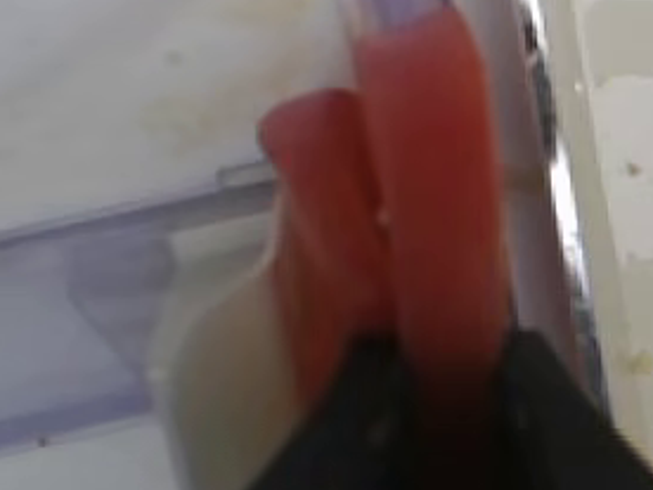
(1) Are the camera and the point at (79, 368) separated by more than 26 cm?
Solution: No.
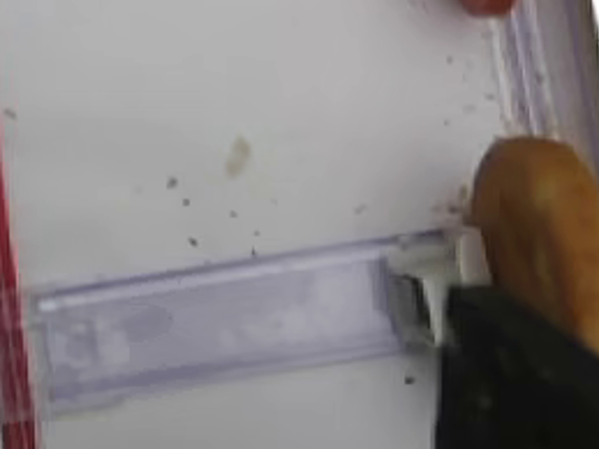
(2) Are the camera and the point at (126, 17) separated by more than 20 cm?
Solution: Yes.
